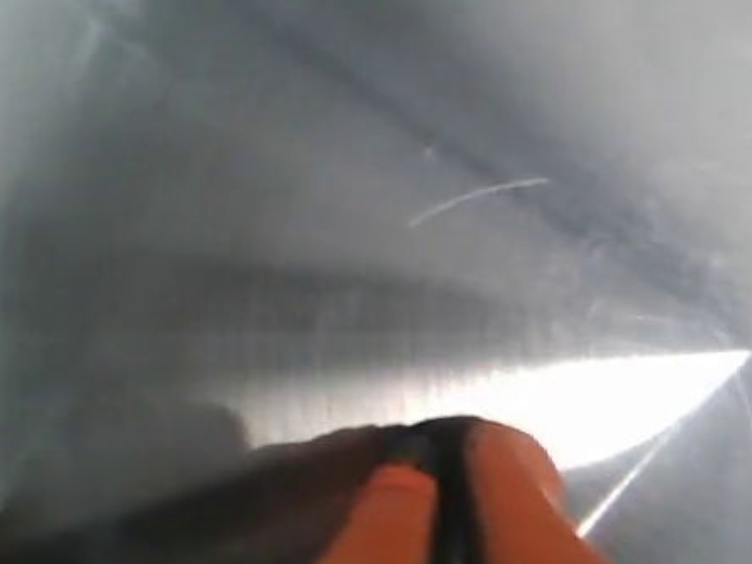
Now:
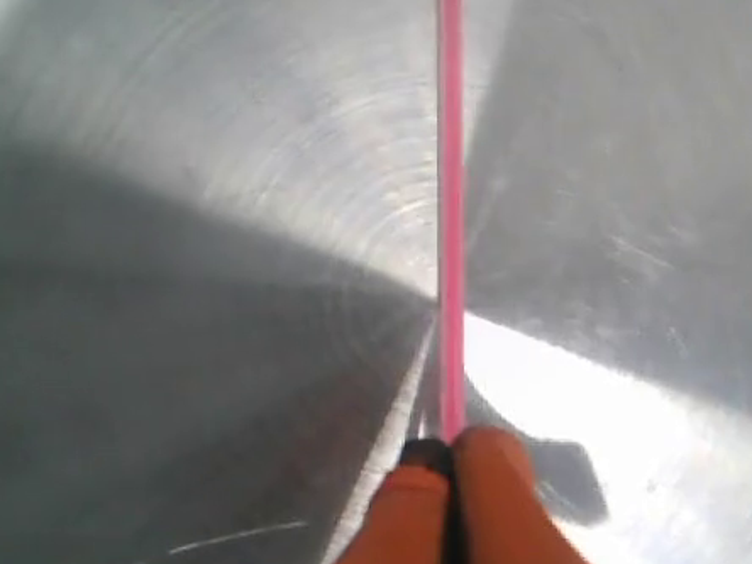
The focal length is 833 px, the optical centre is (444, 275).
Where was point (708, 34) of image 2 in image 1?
out of view
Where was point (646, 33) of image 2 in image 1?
out of view
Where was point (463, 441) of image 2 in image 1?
on the gripper
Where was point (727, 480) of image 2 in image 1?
out of view
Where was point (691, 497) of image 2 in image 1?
out of view
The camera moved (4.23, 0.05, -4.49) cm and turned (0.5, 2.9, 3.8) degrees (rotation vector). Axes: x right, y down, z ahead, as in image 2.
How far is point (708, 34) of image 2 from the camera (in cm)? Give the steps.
In image 1: out of view, so can't triangulate
Depth by eye ≈ 19.2 cm
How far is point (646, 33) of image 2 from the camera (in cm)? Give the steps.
In image 1: out of view, so can't triangulate
Depth by eye ≈ 19.0 cm
